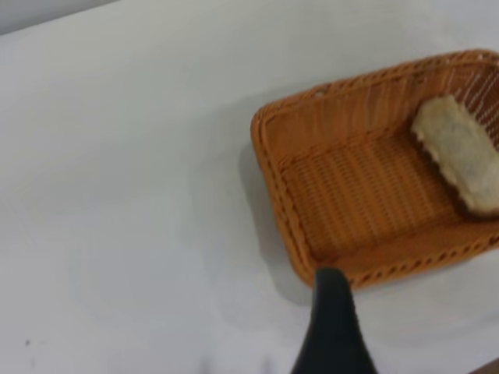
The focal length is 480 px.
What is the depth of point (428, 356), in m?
0.487
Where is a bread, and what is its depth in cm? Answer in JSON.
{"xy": [458, 143], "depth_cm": 51.2}
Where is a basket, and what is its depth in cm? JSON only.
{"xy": [364, 206], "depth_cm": 52.3}
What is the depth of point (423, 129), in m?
0.532
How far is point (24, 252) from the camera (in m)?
0.497
